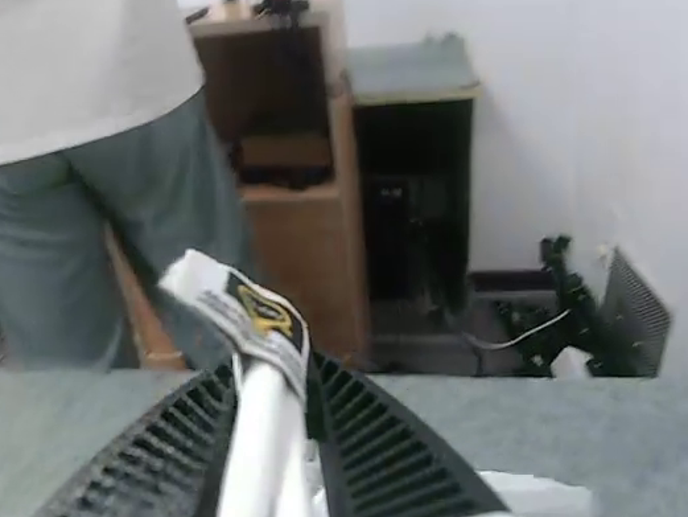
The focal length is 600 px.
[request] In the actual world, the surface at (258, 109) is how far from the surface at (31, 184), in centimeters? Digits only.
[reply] 51.3
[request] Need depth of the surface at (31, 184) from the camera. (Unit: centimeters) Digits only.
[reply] 62.5
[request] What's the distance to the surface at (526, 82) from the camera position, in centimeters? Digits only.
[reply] 139.1
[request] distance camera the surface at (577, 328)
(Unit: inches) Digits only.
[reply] 49.5
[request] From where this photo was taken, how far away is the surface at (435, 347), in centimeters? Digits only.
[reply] 140.7
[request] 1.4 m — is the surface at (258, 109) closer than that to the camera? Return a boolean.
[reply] True
